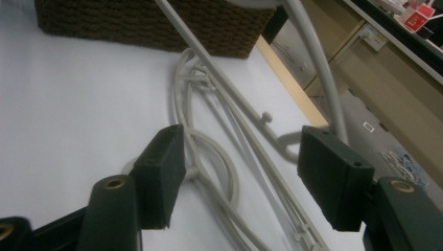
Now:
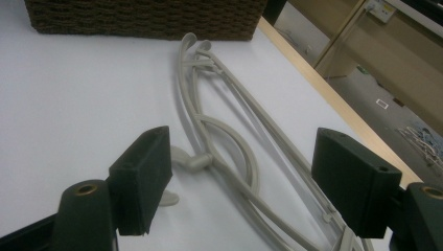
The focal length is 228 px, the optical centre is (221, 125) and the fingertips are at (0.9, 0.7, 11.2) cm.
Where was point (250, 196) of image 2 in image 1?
[229, 212]
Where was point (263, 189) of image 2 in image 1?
[242, 205]
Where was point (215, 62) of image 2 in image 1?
[210, 78]
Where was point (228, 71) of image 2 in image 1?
[221, 88]
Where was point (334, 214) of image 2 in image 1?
[305, 234]
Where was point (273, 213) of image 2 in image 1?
[248, 229]
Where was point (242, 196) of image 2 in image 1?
[222, 210]
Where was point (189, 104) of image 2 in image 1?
[181, 117]
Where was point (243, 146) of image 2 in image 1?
[228, 162]
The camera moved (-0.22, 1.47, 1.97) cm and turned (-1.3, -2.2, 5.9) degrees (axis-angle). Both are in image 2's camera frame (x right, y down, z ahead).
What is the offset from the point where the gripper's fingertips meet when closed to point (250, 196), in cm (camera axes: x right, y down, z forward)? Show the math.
Same point in image 1: (229, 212)
Lens distortion: small
Without the rotation = (229, 212) rotated by (1.3, 2.2, -5.9) degrees = (246, 205)
Disparity in y = 205 - 196 = 9 px, too small to triangulate
Depth ≈ 23.4 cm
Right of the camera = (x - centre x) × depth / focal length = (250 - 221) × 23.4 / 228 = 3.0 cm
Down from the camera = (y - centre y) × depth / focal length = (196 - 125) × 23.4 / 228 = 7.3 cm
Offset = (right, down, depth) - fingertips = (3.0, 7.3, 23.4) - (0.9, 0.7, 11.2) = (2.1, 6.6, 12.2) cm
Between the fingers? no
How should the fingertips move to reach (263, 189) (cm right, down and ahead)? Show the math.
Same point in image 1: (242, 205)
Lens distortion: small
Without the rotation = (242, 205) rotated by (1.3, 2.2, -5.9) degrees = (259, 197)
Disparity in y = 197 - 189 = 8 px, too small to triangulate
Depth ≈ 26.4 cm
Right of the camera ≈ 5.0 cm
Down from the camera ≈ 7.5 cm
Offset = (right, down, depth) - fingertips = (5.0, 7.5, 26.4) - (0.9, 0.7, 11.2) = (4.1, 6.8, 15.2) cm
Between the fingers? no
